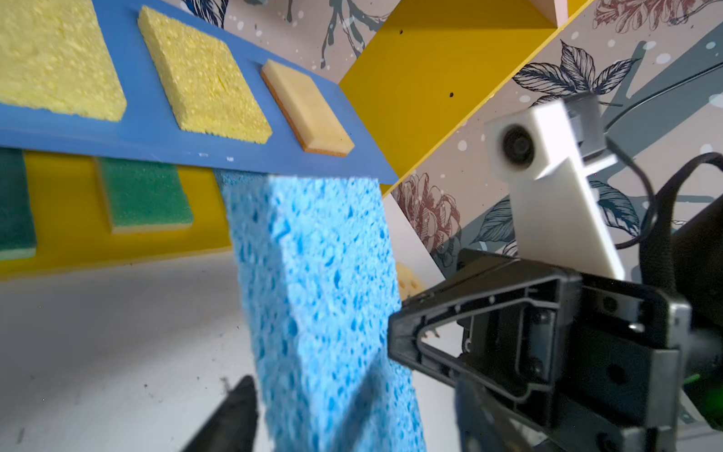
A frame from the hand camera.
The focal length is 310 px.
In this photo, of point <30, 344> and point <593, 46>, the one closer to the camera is point <30, 344>.
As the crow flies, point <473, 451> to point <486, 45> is 42 cm.
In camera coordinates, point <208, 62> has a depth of 26 cm.
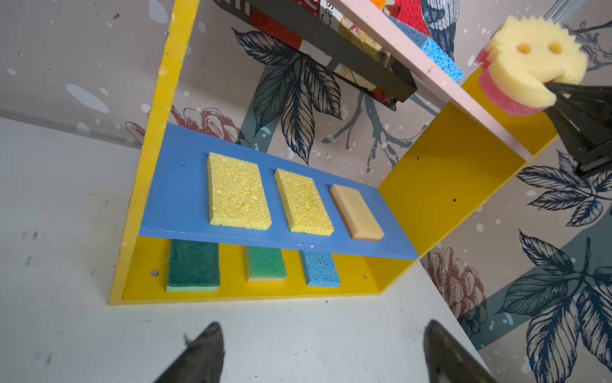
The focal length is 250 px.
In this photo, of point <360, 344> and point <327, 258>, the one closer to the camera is point <360, 344>.
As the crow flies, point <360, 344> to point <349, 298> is 9 cm.
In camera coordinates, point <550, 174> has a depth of 61 cm.
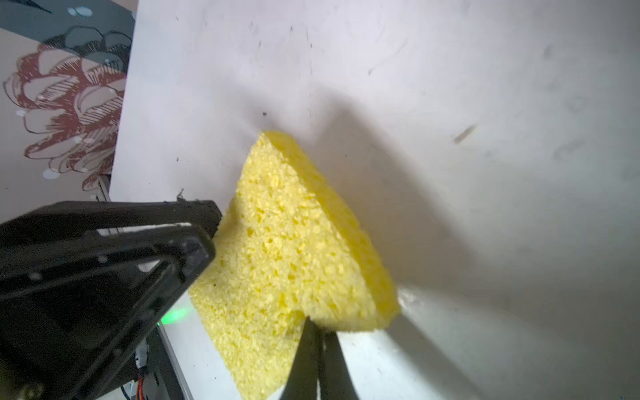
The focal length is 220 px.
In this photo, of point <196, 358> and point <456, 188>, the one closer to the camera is point <456, 188>.
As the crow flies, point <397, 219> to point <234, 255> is 8 cm.
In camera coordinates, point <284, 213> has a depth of 9 cm.
